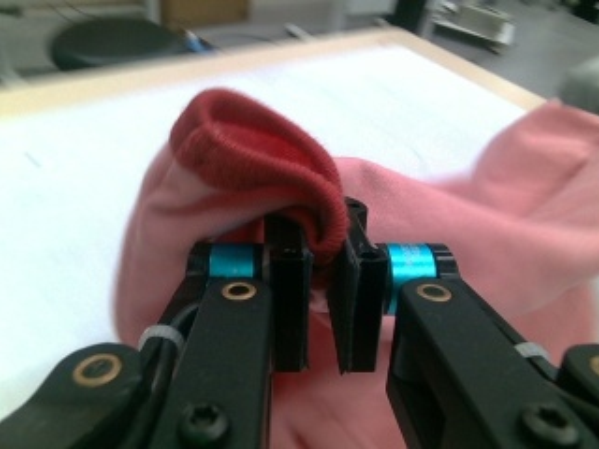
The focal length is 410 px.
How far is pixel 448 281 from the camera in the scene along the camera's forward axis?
7.9cm

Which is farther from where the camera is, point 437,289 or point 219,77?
point 219,77

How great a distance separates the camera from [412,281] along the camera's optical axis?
0.257 feet

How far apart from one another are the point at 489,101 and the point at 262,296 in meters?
0.47

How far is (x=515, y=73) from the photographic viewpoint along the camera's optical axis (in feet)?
8.21

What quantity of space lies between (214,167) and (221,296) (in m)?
0.03

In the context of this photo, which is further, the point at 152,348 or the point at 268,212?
the point at 268,212

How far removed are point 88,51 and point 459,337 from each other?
100.7 centimetres

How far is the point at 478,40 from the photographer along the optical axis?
2.73 metres

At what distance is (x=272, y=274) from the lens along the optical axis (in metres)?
0.08

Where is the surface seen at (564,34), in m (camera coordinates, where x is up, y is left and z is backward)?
(1.519, -2.109, -3.355)

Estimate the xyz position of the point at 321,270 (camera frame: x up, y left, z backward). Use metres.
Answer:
(-0.011, -0.005, -0.097)

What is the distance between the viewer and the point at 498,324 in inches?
2.73

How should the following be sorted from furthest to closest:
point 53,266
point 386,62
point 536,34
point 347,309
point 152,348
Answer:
point 536,34
point 386,62
point 53,266
point 347,309
point 152,348

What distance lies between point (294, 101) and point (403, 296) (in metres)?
0.33

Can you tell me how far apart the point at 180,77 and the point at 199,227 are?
32.7 centimetres

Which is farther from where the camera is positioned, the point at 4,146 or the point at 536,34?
the point at 536,34

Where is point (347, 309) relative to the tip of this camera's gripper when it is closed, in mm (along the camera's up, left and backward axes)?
(-16, -7, 25)

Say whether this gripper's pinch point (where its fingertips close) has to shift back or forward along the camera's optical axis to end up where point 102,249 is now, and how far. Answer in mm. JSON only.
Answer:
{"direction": "forward", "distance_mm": 106}

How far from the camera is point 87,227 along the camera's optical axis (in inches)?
8.94

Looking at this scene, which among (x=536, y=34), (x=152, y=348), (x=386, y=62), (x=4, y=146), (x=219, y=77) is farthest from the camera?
(x=536, y=34)

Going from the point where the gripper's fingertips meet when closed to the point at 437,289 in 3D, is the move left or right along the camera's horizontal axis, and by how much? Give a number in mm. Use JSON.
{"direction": "right", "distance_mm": 22}

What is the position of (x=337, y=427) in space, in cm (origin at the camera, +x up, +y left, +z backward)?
(-8.5, -1.6, -17.2)

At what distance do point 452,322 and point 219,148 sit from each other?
0.06m

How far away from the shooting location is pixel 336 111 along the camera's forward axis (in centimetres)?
37.9

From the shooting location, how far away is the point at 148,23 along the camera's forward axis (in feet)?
3.34

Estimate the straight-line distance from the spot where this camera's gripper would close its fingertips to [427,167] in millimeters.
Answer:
255
